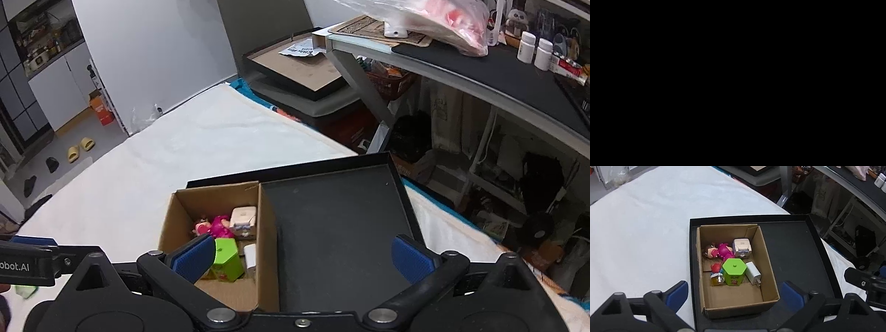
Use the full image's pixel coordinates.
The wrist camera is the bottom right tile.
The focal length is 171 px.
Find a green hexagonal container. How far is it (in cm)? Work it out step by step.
Pixel: (734, 274)
Edges: (734, 258), (734, 286)
Size in the image = 286 - 258 = 28 px
Actual size ≈ 6.7 cm
Distance = focal length · actual size / size in the image = 171 · 6.7 / 28 = 40.9 cm
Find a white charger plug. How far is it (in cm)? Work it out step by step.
Pixel: (753, 273)
Edges: (745, 263), (759, 284)
Size in the image = √((759 - 745)² + (284 - 263)²) = 25 px
Actual size ≈ 6.2 cm
Distance = focal length · actual size / size in the image = 171 · 6.2 / 25 = 42.4 cm
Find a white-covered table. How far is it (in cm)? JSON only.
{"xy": [634, 227], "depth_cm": 49.0}
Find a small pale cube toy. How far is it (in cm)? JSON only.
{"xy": [742, 247], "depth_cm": 42.9}
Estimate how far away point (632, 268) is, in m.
0.410
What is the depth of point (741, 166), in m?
0.755
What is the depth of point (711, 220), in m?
0.503
